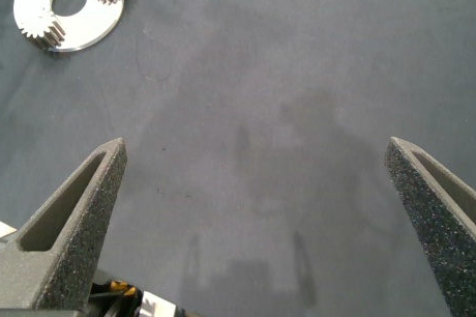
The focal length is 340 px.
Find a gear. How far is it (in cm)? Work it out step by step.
Pixel: (41, 30)
Edges: (28, 40), (60, 24)
Apparent size = √((60 − 28)² + (40 − 24)²) = 36 px
Actual size ≈ 4.0 cm
Distance = focal length × actual size / apparent size = 340 × 4.0 / 36 = 37.8 cm
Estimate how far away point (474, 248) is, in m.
0.08
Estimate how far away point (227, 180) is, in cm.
35.8
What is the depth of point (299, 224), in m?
0.34
